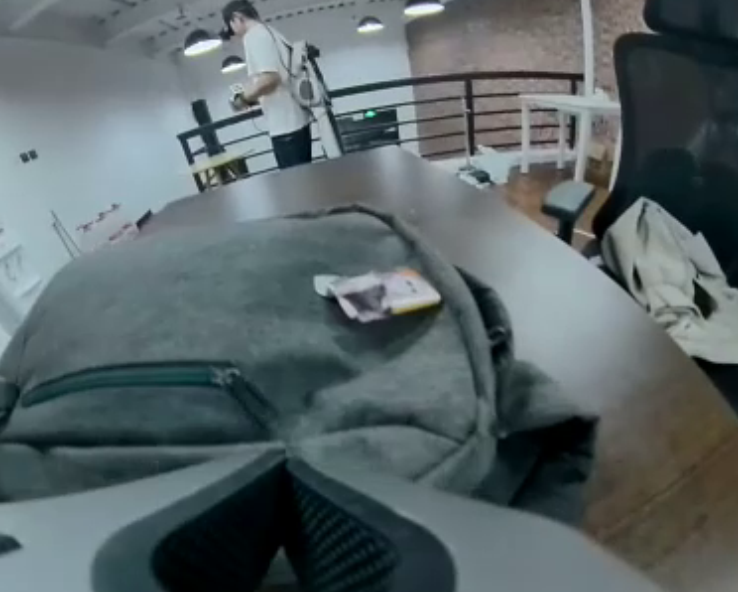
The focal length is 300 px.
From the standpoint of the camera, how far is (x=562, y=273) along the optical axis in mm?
320

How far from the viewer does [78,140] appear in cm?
194.8

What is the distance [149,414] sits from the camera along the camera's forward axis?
0.109 metres

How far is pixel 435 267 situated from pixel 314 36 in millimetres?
5612

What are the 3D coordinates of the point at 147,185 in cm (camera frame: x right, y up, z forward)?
(-280.7, 149.7, 306.1)

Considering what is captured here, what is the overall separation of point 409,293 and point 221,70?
603.6 centimetres

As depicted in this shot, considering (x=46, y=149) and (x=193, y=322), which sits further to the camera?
(x=46, y=149)

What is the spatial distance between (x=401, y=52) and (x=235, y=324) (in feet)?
19.666

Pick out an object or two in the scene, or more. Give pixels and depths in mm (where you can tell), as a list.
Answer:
- small label (375, 293): 197 mm
- slider (229, 378): 135 mm
- person (270, 72)

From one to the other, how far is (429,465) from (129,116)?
4.718 m

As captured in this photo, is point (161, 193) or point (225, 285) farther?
point (161, 193)

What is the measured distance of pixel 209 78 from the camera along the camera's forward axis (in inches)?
158.95

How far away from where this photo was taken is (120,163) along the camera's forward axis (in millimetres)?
2575

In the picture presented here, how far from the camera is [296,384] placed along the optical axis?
15.1cm

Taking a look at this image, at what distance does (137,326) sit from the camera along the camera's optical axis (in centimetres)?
13.6

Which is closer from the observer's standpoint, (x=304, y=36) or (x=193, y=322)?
(x=193, y=322)

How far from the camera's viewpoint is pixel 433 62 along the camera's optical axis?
4.358 meters

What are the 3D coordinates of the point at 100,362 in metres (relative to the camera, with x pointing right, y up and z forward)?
(-0.139, -0.037, 0.114)
